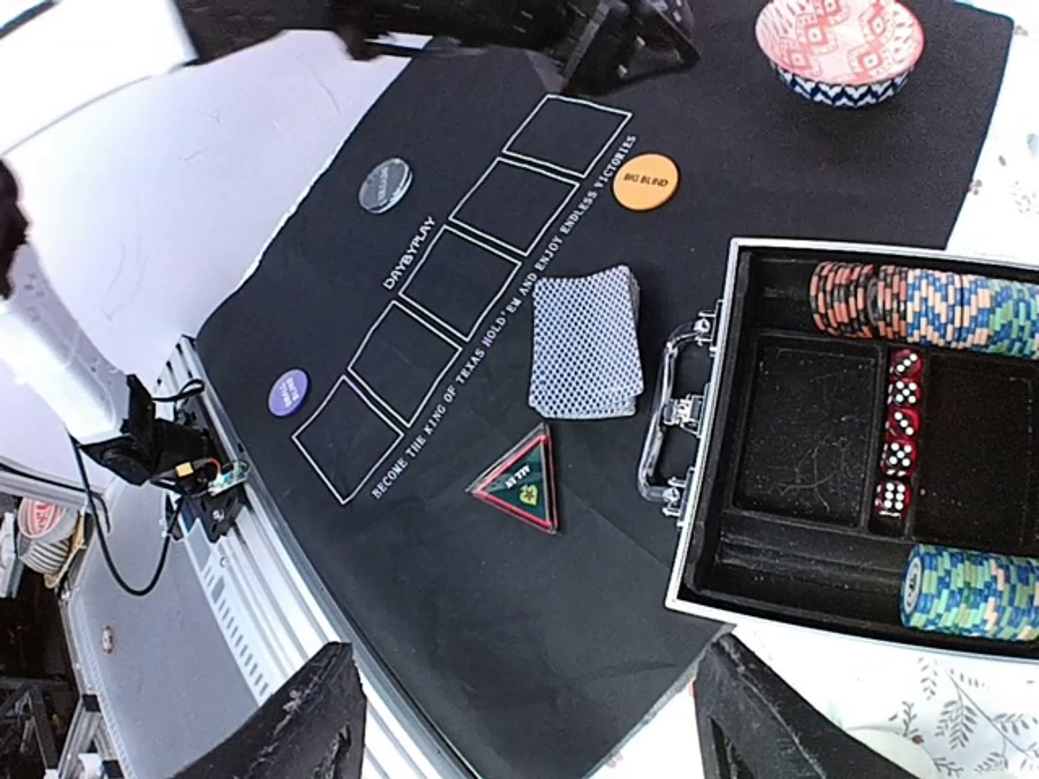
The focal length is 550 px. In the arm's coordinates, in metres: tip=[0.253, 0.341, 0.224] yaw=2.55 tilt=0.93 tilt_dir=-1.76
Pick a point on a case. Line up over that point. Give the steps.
Case: at (784, 542)
Going straight down, the gripper lands at: (704, 617)
Error right in the picture ~ 0.042 m
Error up in the picture ~ 0.033 m
Picture right, in the arm's axes = (cos(yaw), sin(yaw)) = (cos(2.55), sin(2.55)) = (-0.830, 0.558)
Picture up, in the arm's axes = (-sin(yaw), cos(yaw)) = (-0.558, -0.830)
Move = error right * picture right + error up * picture up = 0.042 * (-0.830, 0.558) + 0.033 * (-0.558, -0.830) = (-0.053, -0.004) m
New position = tip + move = (0.253, 0.341) + (-0.053, -0.004) = (0.200, 0.337) m
Distance to move = sqrt((-0.053)**2 + (-0.004)**2) = 0.053 m
Already lined up (within 0.02 m)? 0.053 >= 0.02, so no
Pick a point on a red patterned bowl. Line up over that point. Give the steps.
Red patterned bowl: at (838, 52)
Going straight down, the gripper lands at: (704, 617)
Error right in the picture ~ 0.169 m
Error up in the picture ~ 0.356 m
Picture right, in the arm's axes = (cos(yaw), sin(yaw)) = (cos(2.55), sin(2.55)) = (-0.830, 0.558)
Picture up, in the arm's axes = (-sin(yaw), cos(yaw)) = (-0.558, -0.830)
Move = error right * picture right + error up * picture up = 0.169 * (-0.830, 0.558) + 0.356 * (-0.558, -0.830) = (-0.339, -0.201) m
New position = tip + move = (0.253, 0.341) + (-0.339, -0.201) = (-0.086, 0.140) m
Distance to move = sqrt((-0.339)**2 + (-0.201)**2) = 0.394 m
Already lined up (within 0.02 m)? 0.394 >= 0.02, so no
